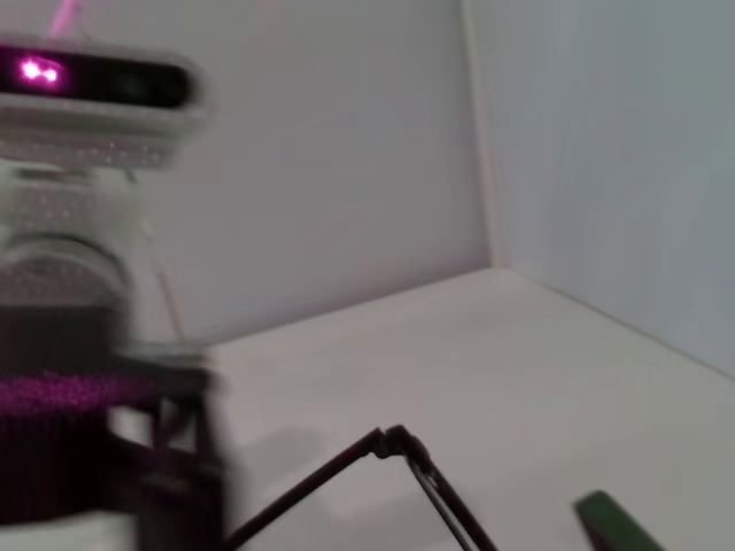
The distance from the camera to the point at <564, 109> comes out to 604 mm.
The camera sees the point at <346, 54> at a depth of 660 mm.
The distance separating the point at <346, 54> and the point at <265, 335> is roughly 291 mm.
